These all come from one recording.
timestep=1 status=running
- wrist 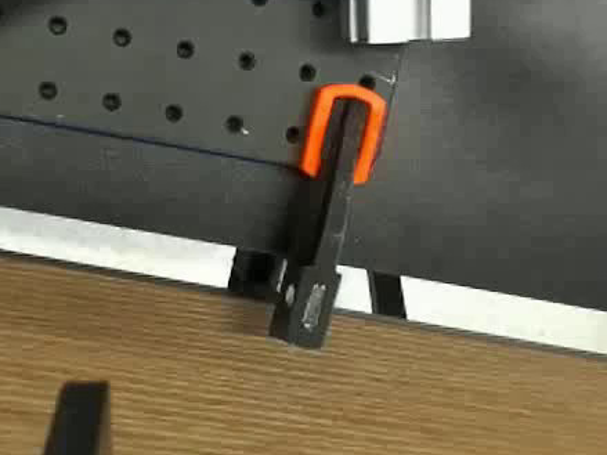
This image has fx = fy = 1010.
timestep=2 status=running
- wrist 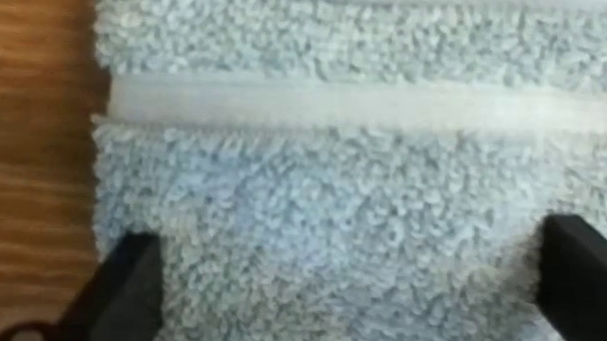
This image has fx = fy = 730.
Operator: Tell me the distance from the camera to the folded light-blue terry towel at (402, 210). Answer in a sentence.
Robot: In camera coordinates, the folded light-blue terry towel at (402, 210) has a depth of 15.0 cm.
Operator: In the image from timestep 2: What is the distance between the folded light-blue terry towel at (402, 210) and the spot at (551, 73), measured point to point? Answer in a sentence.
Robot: The estimated distance from the spot at (551, 73) to the folded light-blue terry towel at (402, 210) is 4.1 cm.
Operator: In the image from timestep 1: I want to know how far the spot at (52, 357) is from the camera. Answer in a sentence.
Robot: The image puts the spot at (52, 357) at a depth of 43.1 cm.
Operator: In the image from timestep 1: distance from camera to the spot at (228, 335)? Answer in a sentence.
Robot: From where the picture was taken, the spot at (228, 335) is about 44.4 cm away.
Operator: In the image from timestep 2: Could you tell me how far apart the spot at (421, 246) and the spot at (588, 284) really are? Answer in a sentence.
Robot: The direct distance between the spot at (421, 246) and the spot at (588, 284) works out to 3.1 cm.
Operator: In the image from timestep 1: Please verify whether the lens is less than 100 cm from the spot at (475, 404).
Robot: yes
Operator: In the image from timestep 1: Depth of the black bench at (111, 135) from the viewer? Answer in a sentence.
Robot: The depth at the black bench at (111, 135) is 41.1 cm.
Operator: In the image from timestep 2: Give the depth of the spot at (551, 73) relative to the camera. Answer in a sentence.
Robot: The distance between the camera and the spot at (551, 73) comes out to 15.6 cm.
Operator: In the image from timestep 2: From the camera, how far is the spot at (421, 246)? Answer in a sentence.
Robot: The distance from the camera to the spot at (421, 246) is 15.2 cm.
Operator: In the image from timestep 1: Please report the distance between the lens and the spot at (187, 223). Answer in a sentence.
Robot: Looking through the camera, the spot at (187, 223) is about 42.5 cm away.
